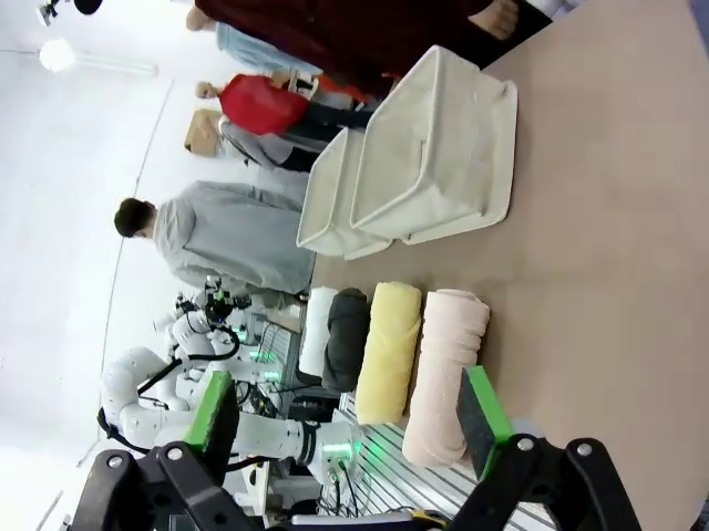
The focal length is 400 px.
the pink towel at (x=443, y=371) z-depth = 0.45 m
estimated depth of the point at (x=382, y=365) = 0.60 m
the point at (x=168, y=64) camera distance = 4.17 m
straight-line distance the point at (x=211, y=131) to the pink towel at (x=443, y=371) = 5.11 m
lens-to-point at (x=454, y=330) distance = 0.46 m
the point at (x=73, y=273) distance from the point at (x=168, y=64) = 2.83 m
the point at (x=294, y=489) observed depth = 2.11 m
